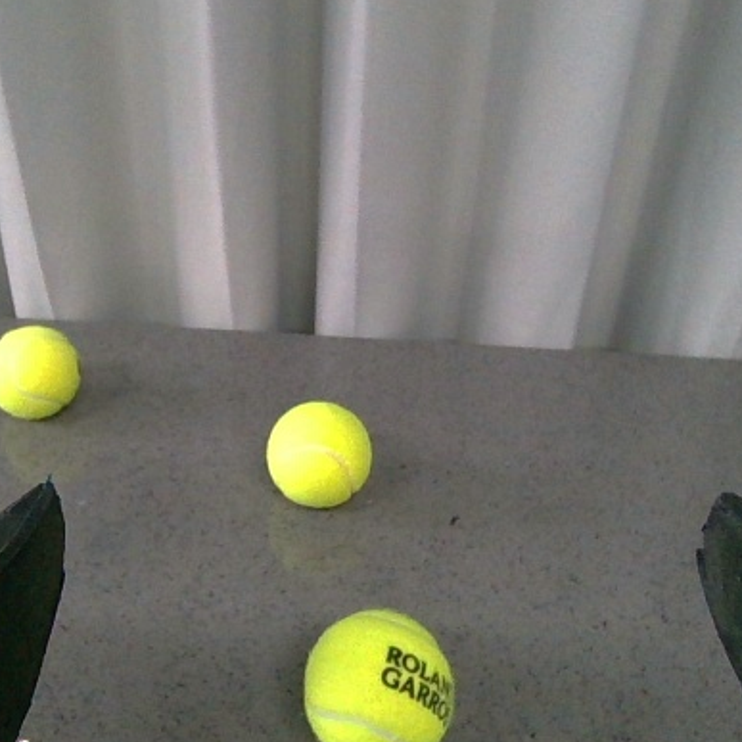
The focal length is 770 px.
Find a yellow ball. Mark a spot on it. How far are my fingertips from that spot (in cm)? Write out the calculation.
Where the fingertips would meet: pixel (367, 510), depth ~ 10.0 cm
Yellow ball: pixel (376, 685), depth ~ 32.4 cm
Forward = object depth - fingertip depth = 32.4 - 10.0 = 22.4 cm
Right of the fingertips ~ 2.2 cm
Down from the fingertips ~ 12.5 cm
Straight-line distance = sqrt(forward**2 + right**2 + down**2) = sqrt(22.4**2 + 2.2**2 + 12.5**2) = 25.7 cm
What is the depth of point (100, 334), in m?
0.693
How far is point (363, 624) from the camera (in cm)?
34.8
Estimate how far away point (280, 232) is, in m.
0.676
